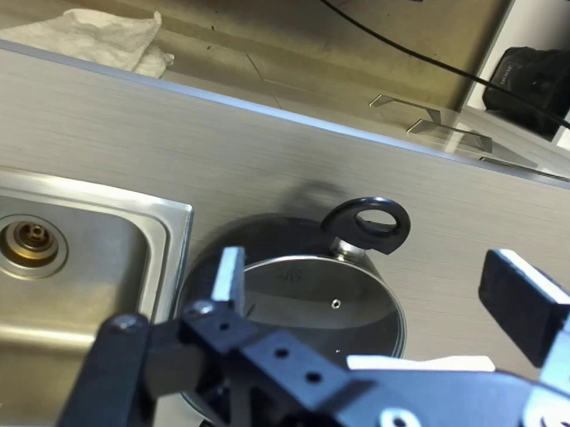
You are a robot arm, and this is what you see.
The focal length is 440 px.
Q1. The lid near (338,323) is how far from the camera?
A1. 17.6 inches

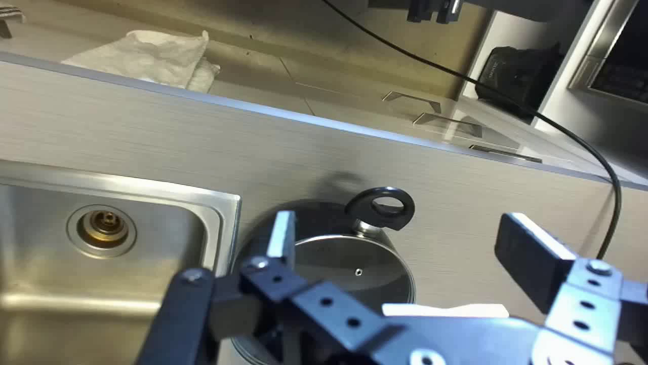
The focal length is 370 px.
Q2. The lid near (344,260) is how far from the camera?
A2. 18.0 inches

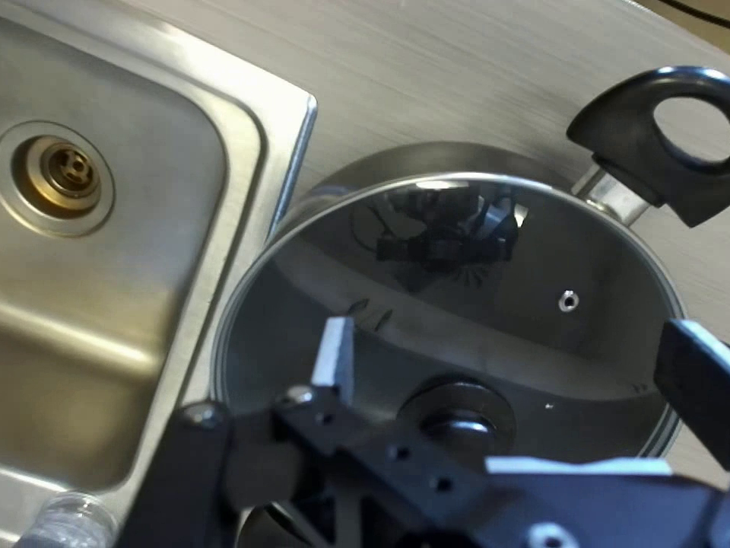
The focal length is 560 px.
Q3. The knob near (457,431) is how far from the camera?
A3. 10.2 inches

